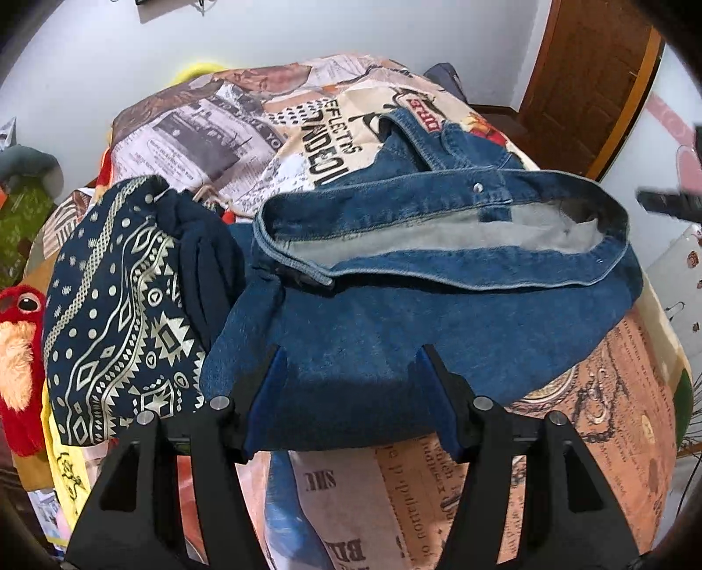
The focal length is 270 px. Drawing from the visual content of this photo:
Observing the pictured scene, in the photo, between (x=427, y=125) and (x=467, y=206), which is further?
(x=427, y=125)

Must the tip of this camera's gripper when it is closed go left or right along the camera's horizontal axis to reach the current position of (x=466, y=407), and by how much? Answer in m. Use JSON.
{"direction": "right", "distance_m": 0.036}

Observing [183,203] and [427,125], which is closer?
[183,203]

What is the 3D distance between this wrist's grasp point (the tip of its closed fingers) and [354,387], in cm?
2.4

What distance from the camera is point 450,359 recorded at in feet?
0.525

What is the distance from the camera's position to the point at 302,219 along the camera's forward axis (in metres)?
0.200

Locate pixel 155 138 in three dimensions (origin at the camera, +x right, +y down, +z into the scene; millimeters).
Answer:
(-283, -209, 269)

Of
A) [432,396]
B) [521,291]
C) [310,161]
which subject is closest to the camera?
[432,396]

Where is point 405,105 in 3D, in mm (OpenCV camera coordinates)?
(85, -282, 355)

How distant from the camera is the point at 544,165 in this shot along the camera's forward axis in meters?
1.220

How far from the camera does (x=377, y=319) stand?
6.67 inches

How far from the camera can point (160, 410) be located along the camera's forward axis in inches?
4.75

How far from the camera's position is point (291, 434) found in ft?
0.425

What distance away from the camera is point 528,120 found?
139.7cm

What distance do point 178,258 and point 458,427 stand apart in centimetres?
17.9

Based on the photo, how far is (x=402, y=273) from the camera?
18.2 cm

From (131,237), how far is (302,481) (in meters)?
0.213

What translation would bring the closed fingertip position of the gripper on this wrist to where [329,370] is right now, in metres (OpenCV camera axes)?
(-0.012, 0.014, 0.015)

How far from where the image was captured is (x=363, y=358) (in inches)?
5.95

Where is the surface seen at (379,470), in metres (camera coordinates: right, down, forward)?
(0.018, 0.120, 0.142)

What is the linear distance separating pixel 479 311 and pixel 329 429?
129 millimetres

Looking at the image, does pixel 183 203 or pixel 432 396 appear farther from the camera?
pixel 183 203

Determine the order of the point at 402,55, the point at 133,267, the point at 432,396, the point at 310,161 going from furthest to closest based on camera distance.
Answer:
the point at 402,55 > the point at 310,161 > the point at 133,267 > the point at 432,396

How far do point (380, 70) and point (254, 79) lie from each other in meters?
0.245

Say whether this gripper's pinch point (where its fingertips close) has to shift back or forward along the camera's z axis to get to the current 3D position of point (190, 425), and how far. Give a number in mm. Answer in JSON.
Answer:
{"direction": "back", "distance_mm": 66}

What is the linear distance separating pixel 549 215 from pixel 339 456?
0.312 m

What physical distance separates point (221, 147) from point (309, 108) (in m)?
0.165
